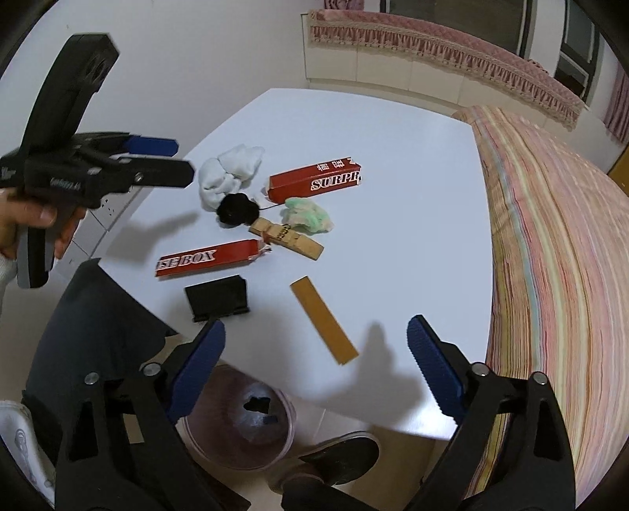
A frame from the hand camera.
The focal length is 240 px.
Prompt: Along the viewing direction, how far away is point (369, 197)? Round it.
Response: about 20 cm

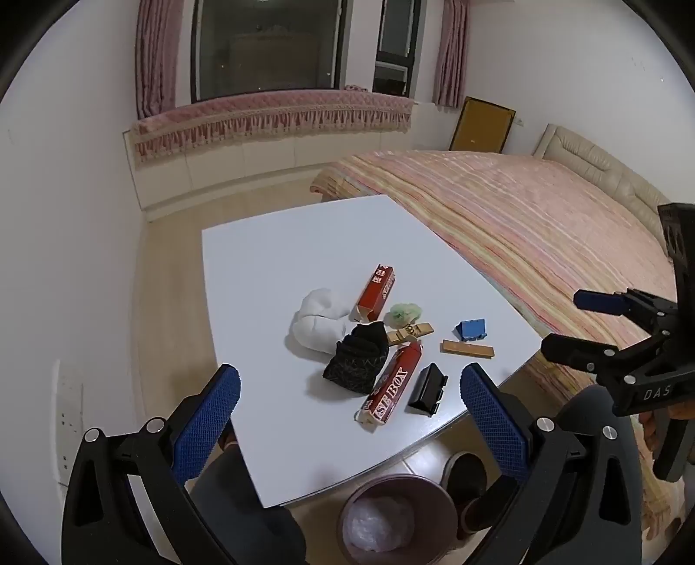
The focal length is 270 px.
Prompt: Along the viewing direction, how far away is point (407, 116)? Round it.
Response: about 169 cm

